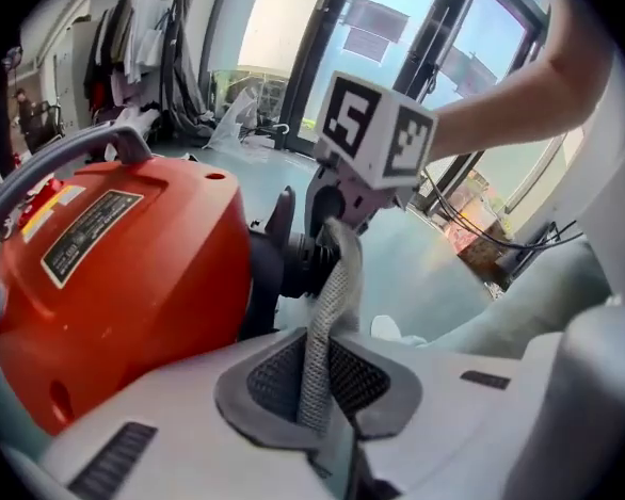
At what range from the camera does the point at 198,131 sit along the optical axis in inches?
37.99

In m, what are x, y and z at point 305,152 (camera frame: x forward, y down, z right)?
(1.476, -0.967, -0.067)

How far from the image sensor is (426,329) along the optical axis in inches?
21.73

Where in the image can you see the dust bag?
(331, 304)

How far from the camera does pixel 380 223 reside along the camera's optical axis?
39.09 inches

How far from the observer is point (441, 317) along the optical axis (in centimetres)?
62.5

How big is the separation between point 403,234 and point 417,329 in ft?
2.190

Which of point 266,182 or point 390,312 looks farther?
point 266,182

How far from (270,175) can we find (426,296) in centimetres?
114.1

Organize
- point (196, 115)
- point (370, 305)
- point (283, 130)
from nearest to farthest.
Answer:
point (370, 305)
point (196, 115)
point (283, 130)

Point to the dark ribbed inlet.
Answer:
(303,262)

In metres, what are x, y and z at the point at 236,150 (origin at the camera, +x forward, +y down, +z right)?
(1.030, -0.738, -0.563)

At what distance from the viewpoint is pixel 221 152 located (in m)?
1.015

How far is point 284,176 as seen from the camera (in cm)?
104.4

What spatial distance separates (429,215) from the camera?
5.082ft

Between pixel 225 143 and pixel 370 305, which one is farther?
pixel 225 143

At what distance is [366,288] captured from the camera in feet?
1.974

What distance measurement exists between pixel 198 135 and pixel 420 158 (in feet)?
5.209

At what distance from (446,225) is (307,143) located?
174.4 centimetres
